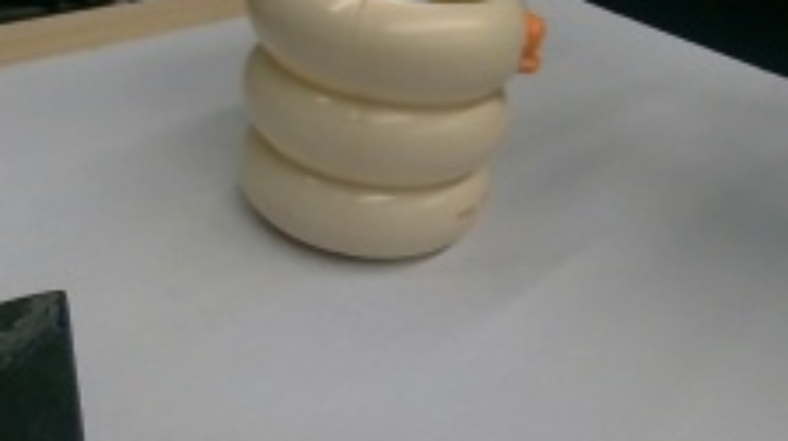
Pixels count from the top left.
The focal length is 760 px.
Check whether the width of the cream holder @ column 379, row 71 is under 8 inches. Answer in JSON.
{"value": true}
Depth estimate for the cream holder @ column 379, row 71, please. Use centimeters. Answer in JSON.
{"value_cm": 24.5}
